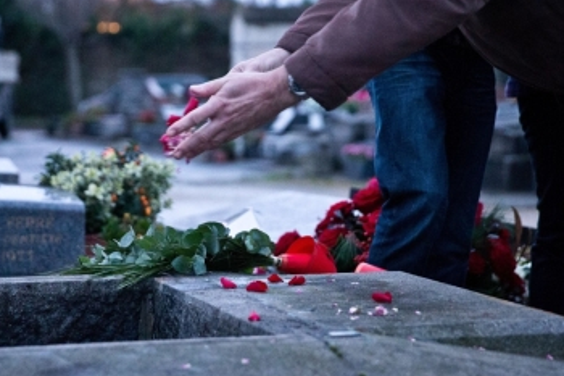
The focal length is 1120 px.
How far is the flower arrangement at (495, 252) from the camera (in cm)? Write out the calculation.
Edge pixels: (515, 210), (505, 299)
Real size ~ 32.6 cm
Size in the image = sqrt((515 - 505)**2 + (299 - 210)**2) = 90 px
Distance = focal length * real size / size in the image = 1120 * 32.6 / 90 = 405.7 cm
